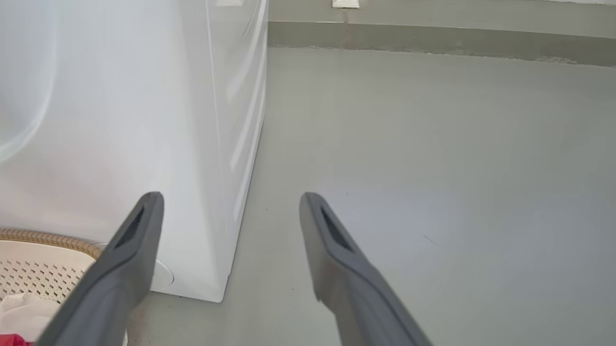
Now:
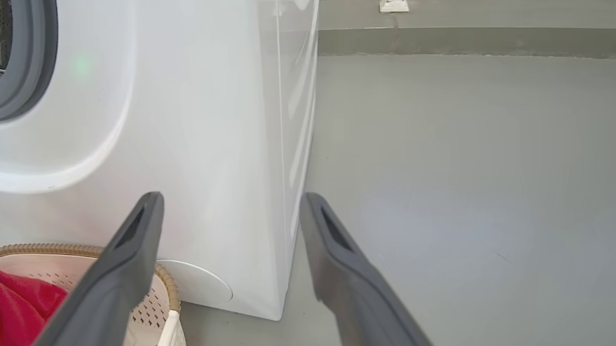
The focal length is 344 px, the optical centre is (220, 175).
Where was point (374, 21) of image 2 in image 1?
[326, 15]
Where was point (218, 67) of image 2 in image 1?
[140, 44]
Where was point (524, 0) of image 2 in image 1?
[464, 3]
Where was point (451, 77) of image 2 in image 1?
[395, 73]
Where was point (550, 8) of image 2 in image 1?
[487, 11]
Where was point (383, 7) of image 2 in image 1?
[335, 2]
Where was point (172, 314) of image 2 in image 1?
hidden
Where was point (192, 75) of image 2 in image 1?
[114, 51]
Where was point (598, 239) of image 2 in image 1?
[514, 224]
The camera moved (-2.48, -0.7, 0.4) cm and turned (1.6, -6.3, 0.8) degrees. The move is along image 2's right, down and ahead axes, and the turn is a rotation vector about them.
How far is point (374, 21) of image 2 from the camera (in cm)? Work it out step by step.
Match in image 1: (326, 15)
Lens distortion: small
Corrected for the turn = (326, 15) rotated by (-1.6, 6.3, -0.8) degrees = (365, 19)
Shift in x = 365 - 374 = -9 px, too small to triangulate
Depth ≈ 95.3 cm
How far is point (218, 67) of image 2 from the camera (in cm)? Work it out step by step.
Match in image 1: (140, 44)
Lens distortion: small
Corrected for the turn = (140, 44) rotated by (-1.6, 6.3, -0.8) degrees = (178, 58)
Shift in x = 178 - 218 = -40 px
Pixels from centre = 178 - 220 = -42 px
Depth = (focal length · move right - pixels from centre · move ahead) / shift = (344 · (-2.48) - (-42) · 0.4) / (-40) = (-853.12 - (-16.8)) / (-40) = -836.32 / (-40) = 20.9 cm
